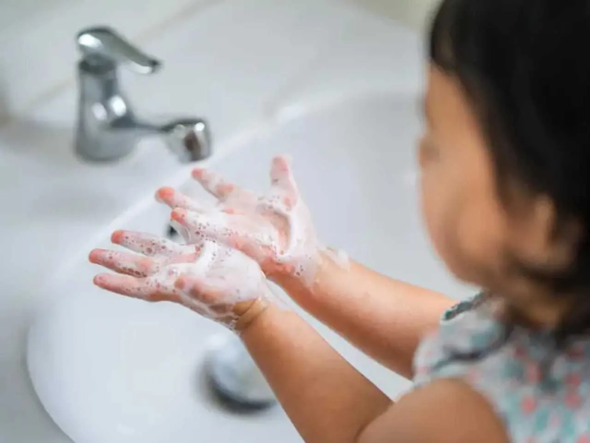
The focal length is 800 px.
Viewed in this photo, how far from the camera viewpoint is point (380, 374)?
2.64 feet

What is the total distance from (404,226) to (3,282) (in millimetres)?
441

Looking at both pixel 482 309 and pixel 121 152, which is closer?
pixel 482 309

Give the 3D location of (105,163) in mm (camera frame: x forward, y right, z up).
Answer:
(719, -169, 52)

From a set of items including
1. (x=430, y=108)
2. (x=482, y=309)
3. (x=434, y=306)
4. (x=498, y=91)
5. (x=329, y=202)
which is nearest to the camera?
(x=498, y=91)

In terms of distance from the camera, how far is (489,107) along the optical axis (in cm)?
34

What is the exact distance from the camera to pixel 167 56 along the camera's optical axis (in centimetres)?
83

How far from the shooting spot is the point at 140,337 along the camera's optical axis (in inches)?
28.8

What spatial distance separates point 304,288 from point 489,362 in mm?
221

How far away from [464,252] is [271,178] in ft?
0.86

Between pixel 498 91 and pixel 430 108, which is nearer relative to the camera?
pixel 498 91

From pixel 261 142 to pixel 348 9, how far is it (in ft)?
0.79

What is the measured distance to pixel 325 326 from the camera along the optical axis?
819 mm

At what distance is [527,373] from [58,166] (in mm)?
458

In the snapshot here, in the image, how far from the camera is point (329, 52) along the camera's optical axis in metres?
0.87

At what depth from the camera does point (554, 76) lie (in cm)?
30

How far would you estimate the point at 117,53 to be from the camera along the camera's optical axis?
25.0 inches

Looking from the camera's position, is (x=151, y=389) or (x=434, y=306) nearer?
(x=434, y=306)

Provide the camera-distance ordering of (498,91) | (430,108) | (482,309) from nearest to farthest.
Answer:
(498,91)
(430,108)
(482,309)

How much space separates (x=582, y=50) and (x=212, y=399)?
21.2 inches

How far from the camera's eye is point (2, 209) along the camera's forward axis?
25.9 inches

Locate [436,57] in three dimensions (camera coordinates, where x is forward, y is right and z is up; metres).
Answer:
(0.37, 0.06, 0.08)

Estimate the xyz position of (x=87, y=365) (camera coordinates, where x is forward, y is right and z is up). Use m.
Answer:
(0.66, -0.17, -0.12)
